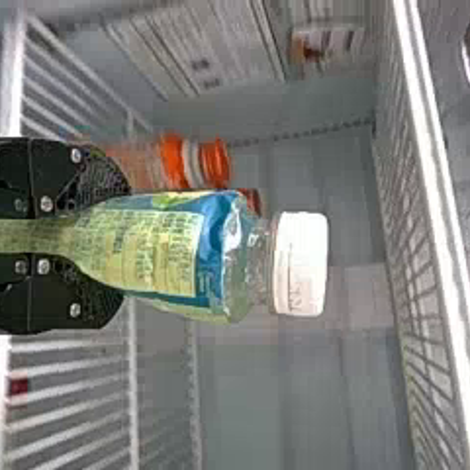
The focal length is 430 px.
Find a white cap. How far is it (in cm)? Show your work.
Position in the image: (302, 232)
Endpoints: (297, 316), (303, 212)
Size in the image = √((303 − 297)² + (316 − 212)²) = 104 px
True size ≈ 3.9 cm
Depth = focal length × true size / size in the image = 430 × 3.9 / 104 = 16.1 cm
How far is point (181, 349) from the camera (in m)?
0.594
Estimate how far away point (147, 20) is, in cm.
36.9
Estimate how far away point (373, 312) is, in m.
0.543
